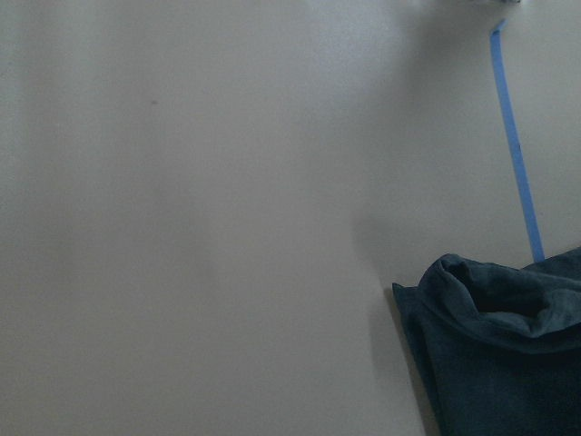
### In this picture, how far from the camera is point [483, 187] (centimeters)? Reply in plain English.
The camera is separated from point [483, 187] by 33.0 cm.

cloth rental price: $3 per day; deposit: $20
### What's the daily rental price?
The rental price is $3 per day.

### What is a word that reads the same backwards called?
A palindrome

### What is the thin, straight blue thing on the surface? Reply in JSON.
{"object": "strip of tape"}

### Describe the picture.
A dark, bluish piece of fabric with a folded-over part lies at the lower right of a plain pale surface, near a strip of blue tape.

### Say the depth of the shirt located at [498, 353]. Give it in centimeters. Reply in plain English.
Looking through the camera, the shirt located at [498, 353] is about 28.7 cm away.

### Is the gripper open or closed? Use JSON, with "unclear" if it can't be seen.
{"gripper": "unclear"}

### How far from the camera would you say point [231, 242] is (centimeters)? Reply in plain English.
The distance between the lens and point [231, 242] is 28.8 cm.

